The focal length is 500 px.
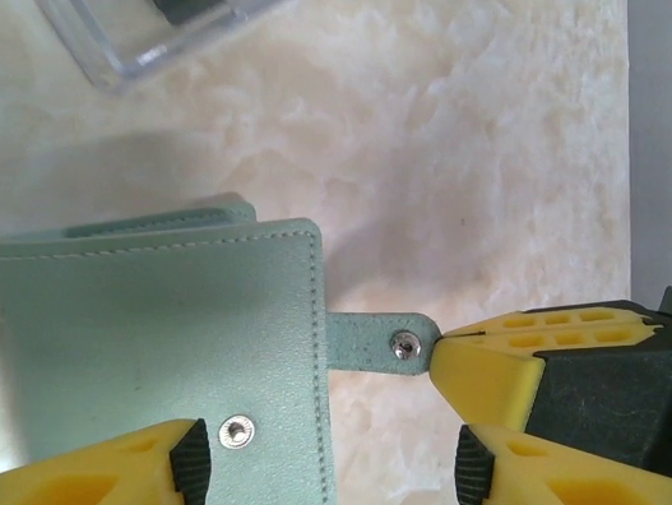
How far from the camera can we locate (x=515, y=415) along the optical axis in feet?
0.45

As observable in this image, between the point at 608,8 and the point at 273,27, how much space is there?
34.9cm

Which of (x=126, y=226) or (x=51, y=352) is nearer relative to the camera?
(x=51, y=352)

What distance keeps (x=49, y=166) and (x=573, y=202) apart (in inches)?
13.61

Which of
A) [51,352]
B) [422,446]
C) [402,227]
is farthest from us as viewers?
[422,446]

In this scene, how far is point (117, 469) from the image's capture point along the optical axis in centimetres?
7.0

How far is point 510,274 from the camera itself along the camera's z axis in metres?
0.30

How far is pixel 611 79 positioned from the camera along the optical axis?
0.41 metres

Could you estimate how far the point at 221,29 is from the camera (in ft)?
0.52

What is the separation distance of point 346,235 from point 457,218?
8.1 cm

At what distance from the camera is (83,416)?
0.392ft

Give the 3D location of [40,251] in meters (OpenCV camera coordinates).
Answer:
(-0.069, 0.000, 0.115)

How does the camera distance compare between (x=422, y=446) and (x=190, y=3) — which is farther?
(x=422, y=446)

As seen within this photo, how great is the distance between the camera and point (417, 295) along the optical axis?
23.9 centimetres

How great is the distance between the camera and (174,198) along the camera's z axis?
15.0 centimetres

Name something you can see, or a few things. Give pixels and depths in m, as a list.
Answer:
- stud [236, 431]: 0.127 m

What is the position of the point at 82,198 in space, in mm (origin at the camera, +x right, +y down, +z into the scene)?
(-67, -14, 132)

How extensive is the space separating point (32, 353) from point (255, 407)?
2.16 inches
